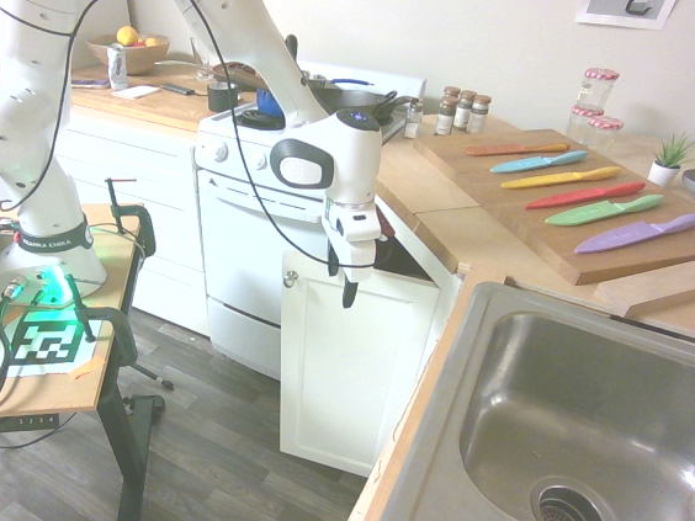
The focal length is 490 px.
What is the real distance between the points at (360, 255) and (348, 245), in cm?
2.6
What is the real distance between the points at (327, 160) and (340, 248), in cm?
17.3
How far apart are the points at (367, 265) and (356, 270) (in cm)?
2.0
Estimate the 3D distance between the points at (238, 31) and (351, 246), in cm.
35.4
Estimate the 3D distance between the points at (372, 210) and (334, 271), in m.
0.209
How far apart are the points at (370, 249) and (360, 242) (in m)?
0.020
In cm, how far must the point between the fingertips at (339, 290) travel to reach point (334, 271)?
4.4
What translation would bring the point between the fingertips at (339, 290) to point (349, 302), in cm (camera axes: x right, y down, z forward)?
1.6, 2.4, -3.9
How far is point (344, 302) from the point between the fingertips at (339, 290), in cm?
4.9
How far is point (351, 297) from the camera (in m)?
0.923
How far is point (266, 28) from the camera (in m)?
0.693
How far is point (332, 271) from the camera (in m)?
0.990
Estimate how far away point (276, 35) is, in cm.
73.4
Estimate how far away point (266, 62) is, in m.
0.772
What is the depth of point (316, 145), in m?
0.751
